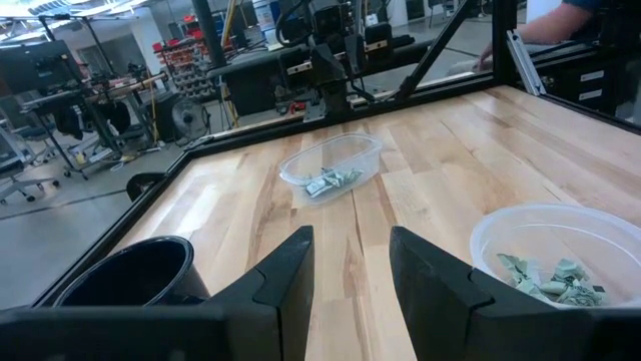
the round tub @ x=546, y=250 camera range:
26.8cm
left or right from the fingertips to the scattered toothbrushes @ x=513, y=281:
Not visible
